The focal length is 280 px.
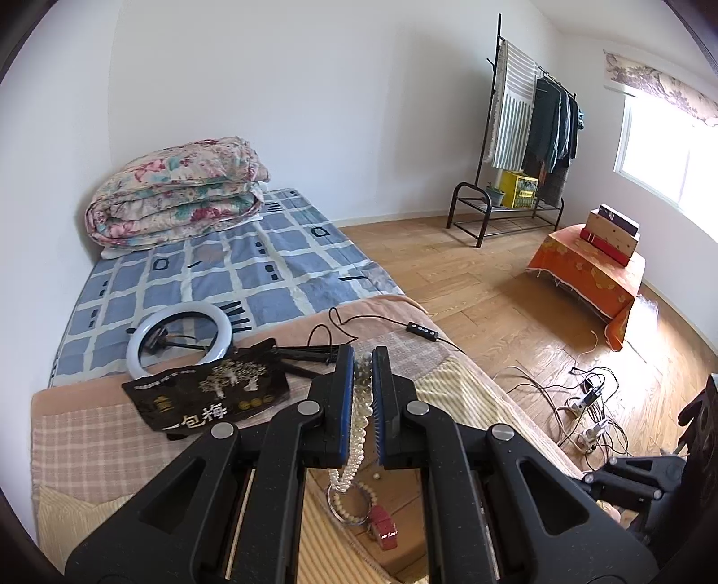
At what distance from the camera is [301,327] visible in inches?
22.20

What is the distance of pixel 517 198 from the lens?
1.834 meters

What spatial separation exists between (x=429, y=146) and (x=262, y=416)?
1.943 m

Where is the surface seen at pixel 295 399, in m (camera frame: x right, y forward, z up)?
(-0.110, 0.425, -0.193)

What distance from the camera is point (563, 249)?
1.264 meters

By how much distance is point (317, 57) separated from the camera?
1114mm

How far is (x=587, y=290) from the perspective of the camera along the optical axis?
1.170m

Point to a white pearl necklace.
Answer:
(359, 431)

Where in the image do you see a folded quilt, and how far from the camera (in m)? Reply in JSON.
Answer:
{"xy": [180, 193], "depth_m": 0.794}

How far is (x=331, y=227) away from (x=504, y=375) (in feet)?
2.824

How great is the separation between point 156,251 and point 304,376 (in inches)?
30.36

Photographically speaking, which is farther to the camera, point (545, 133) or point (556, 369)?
point (545, 133)

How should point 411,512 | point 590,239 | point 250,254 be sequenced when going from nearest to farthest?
point 411,512 < point 250,254 < point 590,239

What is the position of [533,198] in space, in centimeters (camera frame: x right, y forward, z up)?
(146.7, 193.9, 72.2)

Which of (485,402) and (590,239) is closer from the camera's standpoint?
(485,402)

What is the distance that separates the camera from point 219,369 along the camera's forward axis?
31.1 cm

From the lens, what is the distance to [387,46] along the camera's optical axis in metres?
1.215

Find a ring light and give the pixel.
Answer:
(180, 342)

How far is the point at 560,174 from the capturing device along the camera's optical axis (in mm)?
1773

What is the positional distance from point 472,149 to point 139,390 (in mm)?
2442
